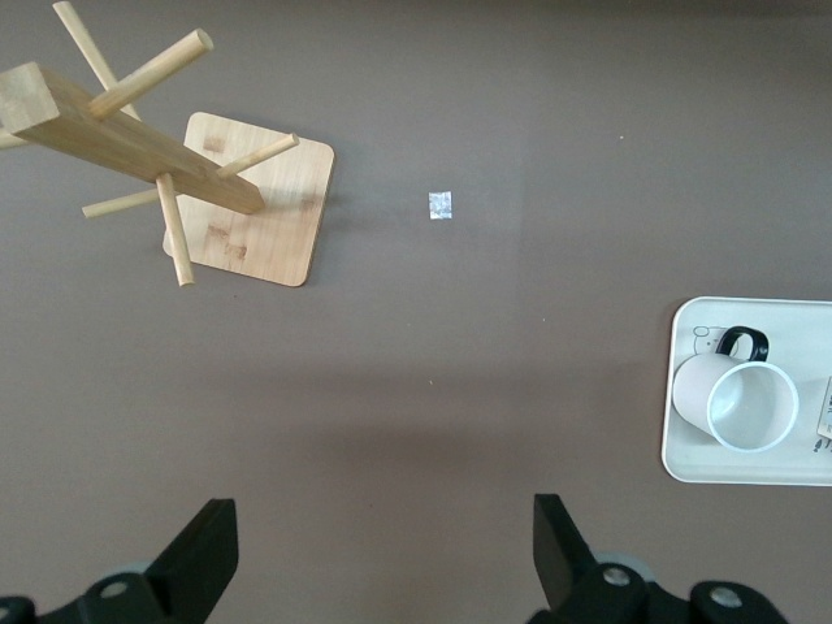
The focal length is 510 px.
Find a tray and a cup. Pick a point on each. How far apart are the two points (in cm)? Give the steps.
Tray: pixel (796, 325), depth ~ 58.1 cm
Cup: pixel (741, 402), depth ~ 58.4 cm
Difference in the image plane ~ 10.9 cm
Depth difference = 58.4 - 58.1 = 0.3 cm
Total distance = sqrt(difference in the image plane**2 + depth difference**2) = sqrt(10.9**2 + 0.3**2) = 10.9 cm
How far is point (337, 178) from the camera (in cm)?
55.7
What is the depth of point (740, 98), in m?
0.558
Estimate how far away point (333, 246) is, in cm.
56.4
